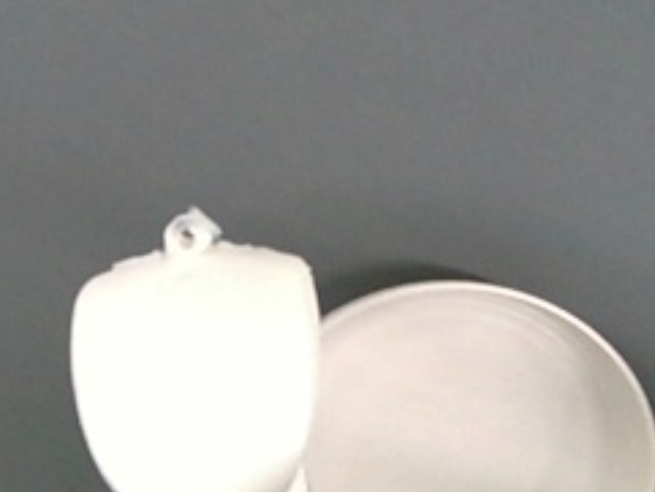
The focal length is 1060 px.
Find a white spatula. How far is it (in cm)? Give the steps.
Pixel: (194, 400)
Opposite edges: (93, 456), (300, 456)
Size in the image = 300 - 93 = 207 px
Actual size ≈ 2.7 cm
Distance = focal length * actual size / size in the image = 1060 * 2.7 / 207 = 13.8 cm
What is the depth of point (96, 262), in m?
0.502
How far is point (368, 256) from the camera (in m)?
0.498
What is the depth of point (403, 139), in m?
0.483
